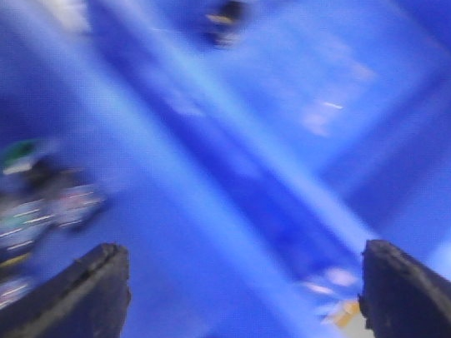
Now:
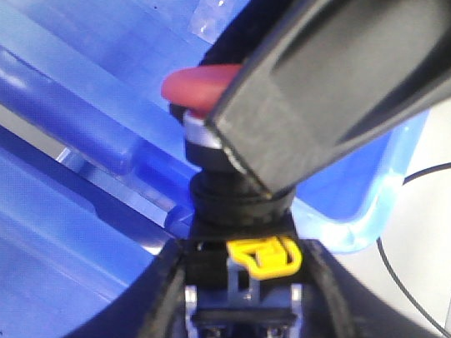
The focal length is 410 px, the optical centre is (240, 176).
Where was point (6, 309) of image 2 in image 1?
hidden
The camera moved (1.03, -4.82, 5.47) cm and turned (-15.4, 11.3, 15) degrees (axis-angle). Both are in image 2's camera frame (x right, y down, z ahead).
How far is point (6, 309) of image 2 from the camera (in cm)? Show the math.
In image 1: hidden, so can't triangulate
Estimated depth ≈ 26.6 cm
